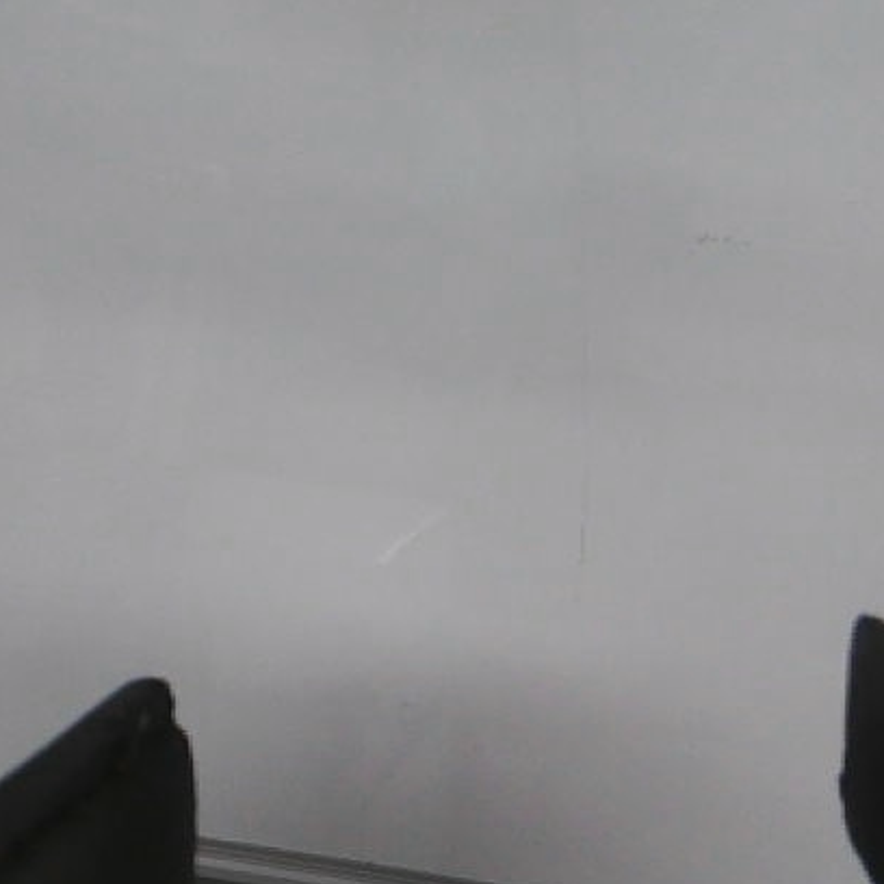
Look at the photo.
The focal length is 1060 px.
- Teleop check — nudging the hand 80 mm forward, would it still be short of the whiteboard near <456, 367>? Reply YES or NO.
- YES
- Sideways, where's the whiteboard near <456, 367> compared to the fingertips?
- 16 mm to the left
